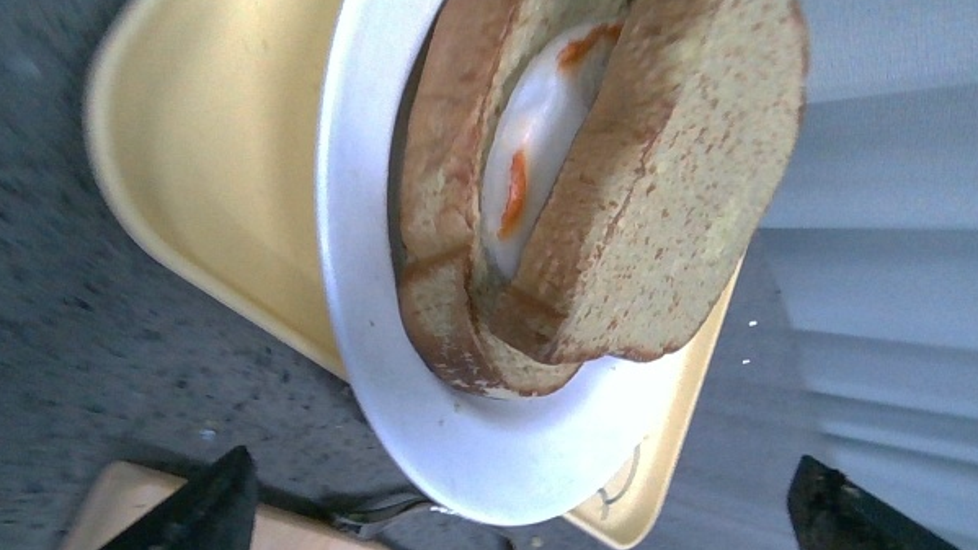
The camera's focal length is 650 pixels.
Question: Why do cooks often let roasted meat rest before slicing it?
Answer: Resting helps the meat keep more of its juices when it is cut.

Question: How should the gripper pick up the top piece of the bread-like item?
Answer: Grip it gently by its sides so it doesn't get squashed or knock the filling out of place.

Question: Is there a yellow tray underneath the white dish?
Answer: Yes, there is.

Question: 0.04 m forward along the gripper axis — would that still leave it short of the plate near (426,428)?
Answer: Yes

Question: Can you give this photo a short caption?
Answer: A bread-like sandwich with a white and orange filling rests in a white dish on a yellow tray.

